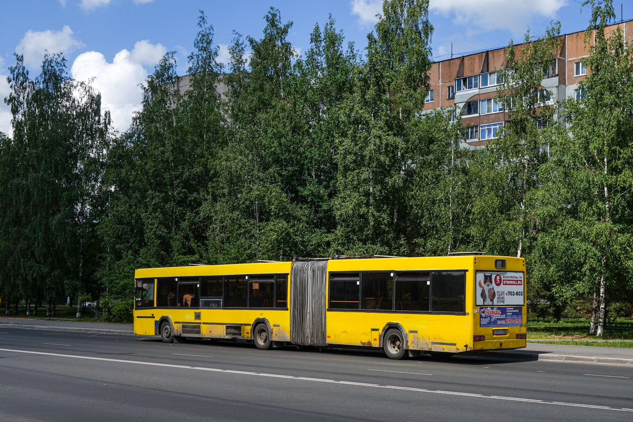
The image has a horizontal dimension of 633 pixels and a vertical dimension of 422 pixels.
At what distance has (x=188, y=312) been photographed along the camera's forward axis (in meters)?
24.9

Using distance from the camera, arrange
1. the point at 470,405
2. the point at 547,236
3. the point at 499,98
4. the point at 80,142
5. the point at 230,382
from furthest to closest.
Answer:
the point at 80,142 > the point at 499,98 > the point at 547,236 > the point at 230,382 > the point at 470,405

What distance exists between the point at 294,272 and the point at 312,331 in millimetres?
2086

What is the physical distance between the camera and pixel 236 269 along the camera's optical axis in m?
23.5

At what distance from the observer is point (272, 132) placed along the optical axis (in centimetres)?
4100

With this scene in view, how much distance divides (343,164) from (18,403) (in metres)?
24.6

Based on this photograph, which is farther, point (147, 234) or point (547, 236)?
point (147, 234)

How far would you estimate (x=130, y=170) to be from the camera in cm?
4706

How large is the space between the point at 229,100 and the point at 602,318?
112ft

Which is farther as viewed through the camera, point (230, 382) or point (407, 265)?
point (407, 265)

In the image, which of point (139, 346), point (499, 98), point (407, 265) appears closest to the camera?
point (407, 265)

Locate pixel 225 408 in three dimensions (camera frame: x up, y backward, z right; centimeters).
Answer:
(-286, -957, -131)

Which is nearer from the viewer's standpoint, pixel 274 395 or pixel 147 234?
pixel 274 395

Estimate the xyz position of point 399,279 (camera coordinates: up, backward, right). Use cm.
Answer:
(-195, -1880, 237)

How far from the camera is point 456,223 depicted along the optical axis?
34562mm

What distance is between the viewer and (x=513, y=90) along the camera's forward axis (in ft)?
122

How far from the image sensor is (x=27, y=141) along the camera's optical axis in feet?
184

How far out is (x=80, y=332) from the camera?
33.2 metres

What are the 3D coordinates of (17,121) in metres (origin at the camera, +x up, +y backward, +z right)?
(7.72, -57.00, -25.75)

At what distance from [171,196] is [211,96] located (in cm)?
1276

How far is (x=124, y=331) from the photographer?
106 feet

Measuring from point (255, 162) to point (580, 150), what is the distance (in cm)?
2006

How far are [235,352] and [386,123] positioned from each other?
697 inches
